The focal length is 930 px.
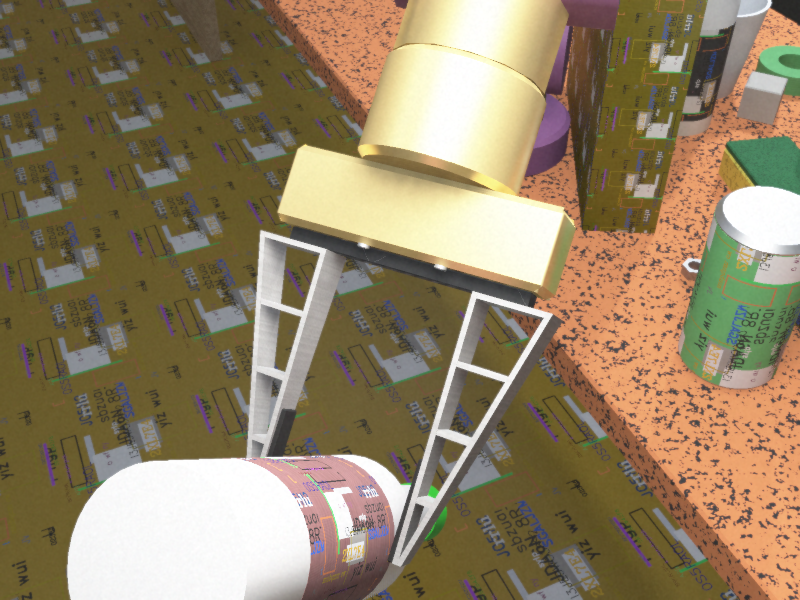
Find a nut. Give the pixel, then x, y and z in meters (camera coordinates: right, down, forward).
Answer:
(690,268), at (0.217, -0.024, 0.696)

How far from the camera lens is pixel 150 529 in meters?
0.266

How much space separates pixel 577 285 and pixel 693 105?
9.67 inches

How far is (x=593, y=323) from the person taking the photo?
664mm

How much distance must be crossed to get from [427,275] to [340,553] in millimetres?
113

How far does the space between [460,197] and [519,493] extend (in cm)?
131.1

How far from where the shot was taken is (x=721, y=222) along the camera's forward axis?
0.555 metres

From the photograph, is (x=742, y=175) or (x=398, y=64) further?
(x=742, y=175)

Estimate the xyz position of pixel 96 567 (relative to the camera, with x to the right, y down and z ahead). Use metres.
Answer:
(-0.088, 0.078, 0.271)

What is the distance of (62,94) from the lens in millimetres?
2620

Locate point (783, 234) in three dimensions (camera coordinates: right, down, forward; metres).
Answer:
(0.223, -0.038, 0.542)

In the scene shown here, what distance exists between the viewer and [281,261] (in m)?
0.403

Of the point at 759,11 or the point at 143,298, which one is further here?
the point at 143,298

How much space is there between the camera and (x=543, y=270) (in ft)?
1.123

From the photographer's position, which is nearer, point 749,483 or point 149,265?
point 749,483

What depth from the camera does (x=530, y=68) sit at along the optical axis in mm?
355

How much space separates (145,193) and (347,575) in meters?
2.064

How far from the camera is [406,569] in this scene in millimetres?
1492

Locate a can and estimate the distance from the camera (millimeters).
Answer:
[745, 290], 558 millimeters
